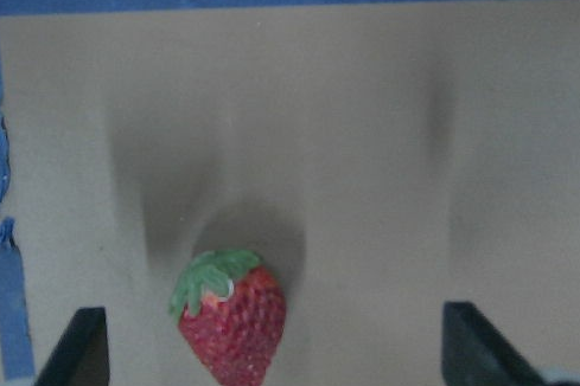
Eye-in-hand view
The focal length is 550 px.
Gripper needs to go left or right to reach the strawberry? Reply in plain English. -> To grasp the strawberry, the jaws have to slide left.
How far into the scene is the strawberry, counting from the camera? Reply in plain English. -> The strawberry sits 143 millimetres from the camera.
